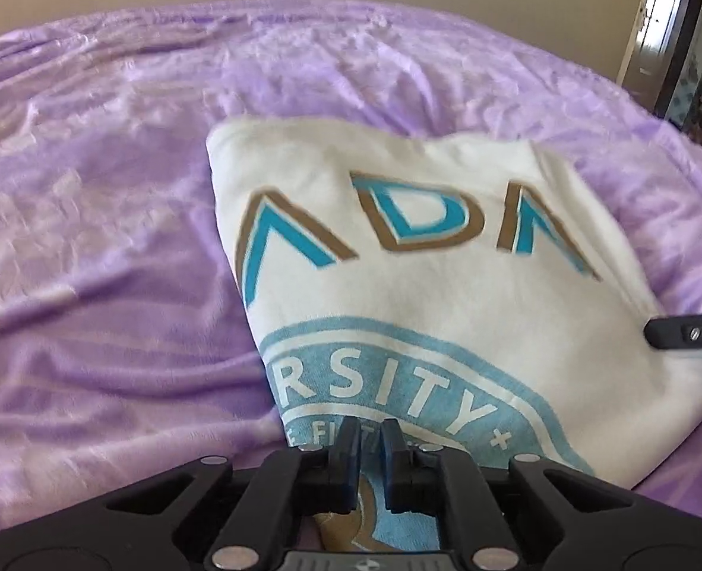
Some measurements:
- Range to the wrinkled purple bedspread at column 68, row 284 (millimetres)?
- 200 mm
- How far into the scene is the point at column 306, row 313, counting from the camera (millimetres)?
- 189 mm
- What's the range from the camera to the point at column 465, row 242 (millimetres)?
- 220 mm
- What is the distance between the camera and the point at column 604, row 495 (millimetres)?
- 70 mm
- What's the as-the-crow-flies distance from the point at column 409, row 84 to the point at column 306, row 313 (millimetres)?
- 401 mm
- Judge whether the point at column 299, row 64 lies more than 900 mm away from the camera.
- no
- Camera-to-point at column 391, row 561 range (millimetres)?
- 57 mm
